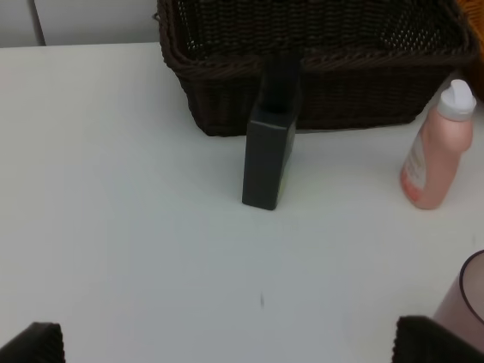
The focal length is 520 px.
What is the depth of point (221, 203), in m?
0.49
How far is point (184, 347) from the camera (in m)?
0.40
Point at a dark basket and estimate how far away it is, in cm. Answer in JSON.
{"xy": [379, 56], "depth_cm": 47.3}
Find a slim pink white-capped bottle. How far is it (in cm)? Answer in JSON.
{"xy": [444, 136], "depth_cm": 42.5}
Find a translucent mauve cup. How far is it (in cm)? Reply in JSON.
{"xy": [460, 313], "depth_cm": 32.9}
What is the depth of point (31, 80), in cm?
60.7
